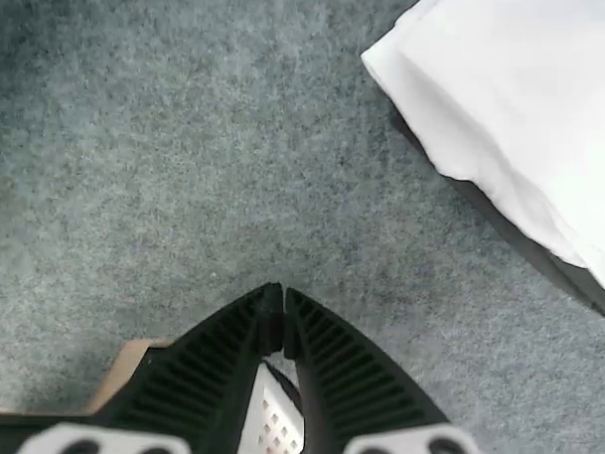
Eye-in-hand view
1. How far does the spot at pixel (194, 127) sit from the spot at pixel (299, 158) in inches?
2.0 inches.
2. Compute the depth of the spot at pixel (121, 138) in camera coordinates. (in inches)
8.3 inches.
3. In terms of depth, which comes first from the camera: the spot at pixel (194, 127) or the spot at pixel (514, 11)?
The spot at pixel (514, 11).
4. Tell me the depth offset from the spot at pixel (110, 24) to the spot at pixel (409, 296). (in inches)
1.7 inches.
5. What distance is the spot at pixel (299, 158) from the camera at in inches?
8.4 inches.
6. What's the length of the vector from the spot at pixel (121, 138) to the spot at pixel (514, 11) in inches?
6.7 inches.
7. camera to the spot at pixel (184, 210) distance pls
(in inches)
8.8 inches.
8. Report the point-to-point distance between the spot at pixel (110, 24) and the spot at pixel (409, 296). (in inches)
7.5 inches.
